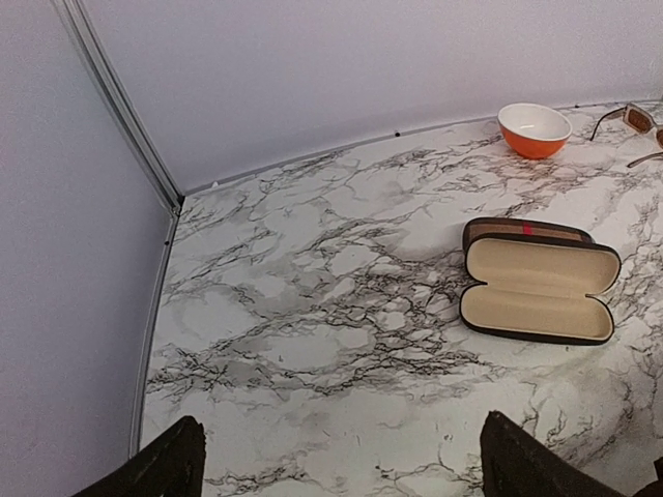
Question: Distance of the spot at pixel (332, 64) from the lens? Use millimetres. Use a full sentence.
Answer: From the viewpoint of this photo, the spot at pixel (332, 64) is 503 mm away.

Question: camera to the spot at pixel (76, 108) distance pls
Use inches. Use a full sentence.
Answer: The distance from the camera to the spot at pixel (76, 108) is 15 in.

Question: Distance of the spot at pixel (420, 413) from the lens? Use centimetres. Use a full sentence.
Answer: The estimated depth of the spot at pixel (420, 413) from the camera is 28 cm.

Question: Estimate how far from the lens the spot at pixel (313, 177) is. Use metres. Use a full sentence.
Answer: From the viewpoint of this photo, the spot at pixel (313, 177) is 0.54 m away.

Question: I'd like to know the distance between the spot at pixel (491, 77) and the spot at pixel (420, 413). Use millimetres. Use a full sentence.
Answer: The 3D distance between the spot at pixel (491, 77) and the spot at pixel (420, 413) comes to 569 mm.

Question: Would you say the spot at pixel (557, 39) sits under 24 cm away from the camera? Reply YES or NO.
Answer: NO.

